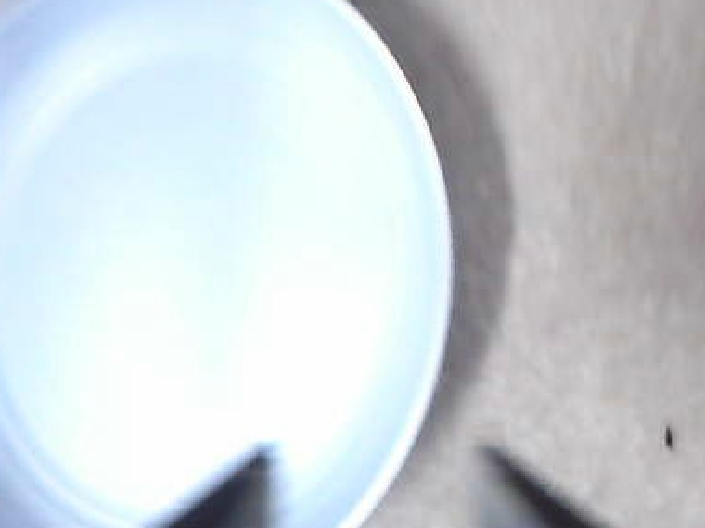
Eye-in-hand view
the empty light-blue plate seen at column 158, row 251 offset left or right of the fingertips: left 3 in
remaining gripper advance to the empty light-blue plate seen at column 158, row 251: 6 in
